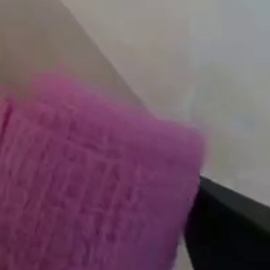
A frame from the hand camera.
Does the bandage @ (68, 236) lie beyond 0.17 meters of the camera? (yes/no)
no
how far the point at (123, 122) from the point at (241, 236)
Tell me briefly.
It's about 0.029 meters.
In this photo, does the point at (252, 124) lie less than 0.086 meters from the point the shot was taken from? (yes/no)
no
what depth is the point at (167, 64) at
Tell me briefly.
About 0.123 meters.
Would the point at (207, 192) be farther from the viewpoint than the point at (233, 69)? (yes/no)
no
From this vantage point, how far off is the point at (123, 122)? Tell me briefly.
Maybe 0.087 meters.
